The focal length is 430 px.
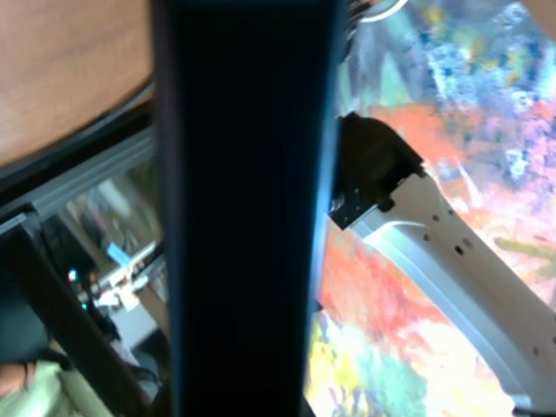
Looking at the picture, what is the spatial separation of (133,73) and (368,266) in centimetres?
130.7

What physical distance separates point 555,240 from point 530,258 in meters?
0.079

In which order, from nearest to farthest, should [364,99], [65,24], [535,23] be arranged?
[65,24]
[535,23]
[364,99]

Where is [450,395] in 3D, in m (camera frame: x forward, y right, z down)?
(1.521, 0.585, 0.636)

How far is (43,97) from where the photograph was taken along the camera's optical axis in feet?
0.684

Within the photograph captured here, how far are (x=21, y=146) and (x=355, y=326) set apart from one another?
166.5cm

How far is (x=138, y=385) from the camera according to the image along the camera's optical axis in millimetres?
267

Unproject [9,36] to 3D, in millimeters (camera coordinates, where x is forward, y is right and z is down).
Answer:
(158, -105, -68)

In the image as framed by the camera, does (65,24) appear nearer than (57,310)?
Yes

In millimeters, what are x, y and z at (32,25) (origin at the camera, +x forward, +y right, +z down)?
(162, -98, -73)

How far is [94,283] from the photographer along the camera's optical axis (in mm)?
1260

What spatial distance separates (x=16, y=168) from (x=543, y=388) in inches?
15.41

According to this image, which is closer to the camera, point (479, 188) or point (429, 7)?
point (429, 7)

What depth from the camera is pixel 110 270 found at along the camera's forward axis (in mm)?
1281

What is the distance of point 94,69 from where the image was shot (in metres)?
0.221

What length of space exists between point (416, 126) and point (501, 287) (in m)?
0.755

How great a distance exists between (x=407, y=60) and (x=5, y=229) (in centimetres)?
89.5

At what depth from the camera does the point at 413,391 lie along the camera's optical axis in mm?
1683

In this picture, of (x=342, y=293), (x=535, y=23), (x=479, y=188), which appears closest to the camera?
(x=535, y=23)

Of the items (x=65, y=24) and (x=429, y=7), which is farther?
(x=429, y=7)

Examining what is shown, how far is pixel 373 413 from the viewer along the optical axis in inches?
79.94

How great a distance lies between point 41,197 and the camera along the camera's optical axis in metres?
0.270

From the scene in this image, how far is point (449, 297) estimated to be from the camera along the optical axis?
34.4 cm
